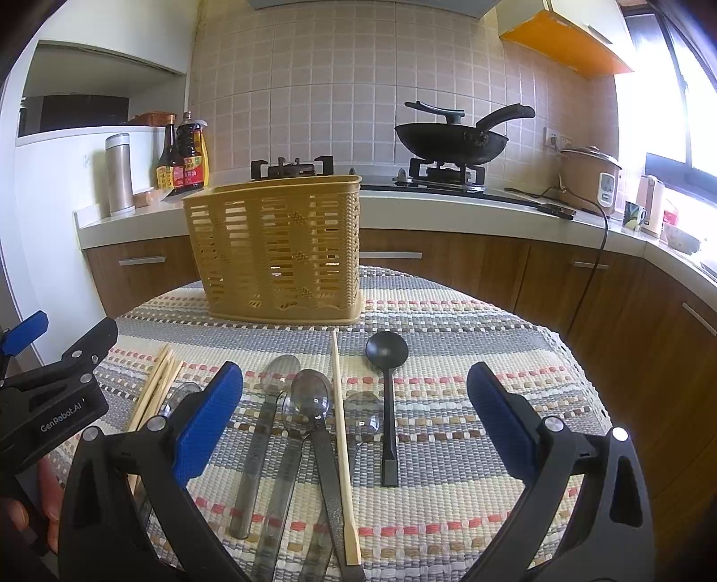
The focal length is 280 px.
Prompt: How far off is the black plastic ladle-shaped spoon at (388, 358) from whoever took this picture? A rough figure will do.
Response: ~23 cm

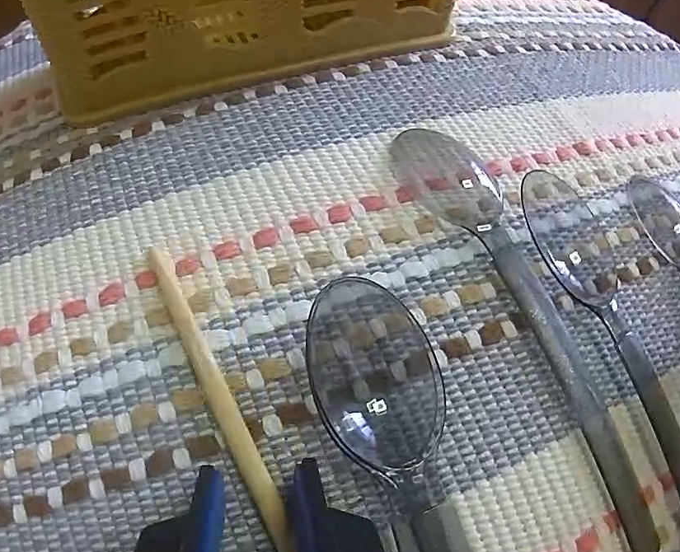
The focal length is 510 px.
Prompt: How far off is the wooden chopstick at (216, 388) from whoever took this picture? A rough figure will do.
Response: ~13 cm

